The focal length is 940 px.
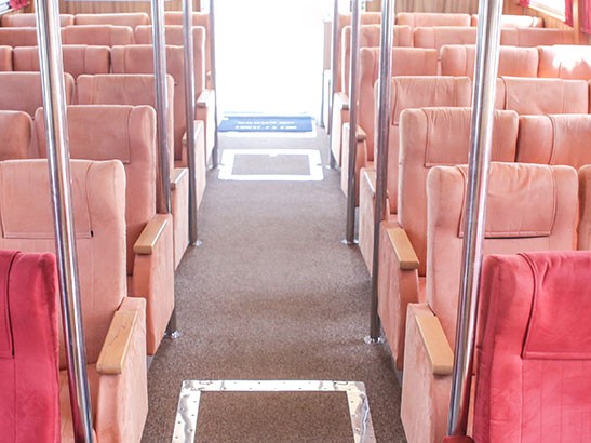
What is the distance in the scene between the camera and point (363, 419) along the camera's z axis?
12.1 ft

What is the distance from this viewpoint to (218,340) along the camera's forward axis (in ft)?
14.3

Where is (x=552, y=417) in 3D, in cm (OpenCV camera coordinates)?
(63, 48, 230)

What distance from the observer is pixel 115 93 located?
501cm

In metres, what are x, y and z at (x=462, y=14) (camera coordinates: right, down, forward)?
(1.59, -1.97, 8.98)

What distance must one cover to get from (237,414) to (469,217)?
172 centimetres

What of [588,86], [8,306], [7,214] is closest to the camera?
[8,306]

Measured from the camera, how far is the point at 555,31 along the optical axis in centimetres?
747

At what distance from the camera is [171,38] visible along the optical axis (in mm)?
6908

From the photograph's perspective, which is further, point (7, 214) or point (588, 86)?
point (588, 86)

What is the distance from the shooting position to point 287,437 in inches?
140

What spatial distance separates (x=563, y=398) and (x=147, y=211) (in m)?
2.19

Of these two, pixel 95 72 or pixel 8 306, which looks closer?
pixel 8 306

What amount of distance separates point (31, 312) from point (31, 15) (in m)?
7.20

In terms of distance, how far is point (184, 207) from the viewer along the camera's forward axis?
5164 millimetres

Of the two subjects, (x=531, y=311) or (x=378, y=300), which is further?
(x=378, y=300)

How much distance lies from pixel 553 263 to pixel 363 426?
5.17ft

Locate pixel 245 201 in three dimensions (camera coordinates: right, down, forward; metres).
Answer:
(-0.35, -0.14, 6.60)

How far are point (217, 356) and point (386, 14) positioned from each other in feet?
5.50

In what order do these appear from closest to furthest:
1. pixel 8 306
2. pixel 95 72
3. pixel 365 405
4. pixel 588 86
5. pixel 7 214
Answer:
pixel 8 306, pixel 7 214, pixel 365 405, pixel 588 86, pixel 95 72

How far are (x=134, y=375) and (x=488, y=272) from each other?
134 cm

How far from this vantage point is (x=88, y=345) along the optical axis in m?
3.19

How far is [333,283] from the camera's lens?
16.6ft
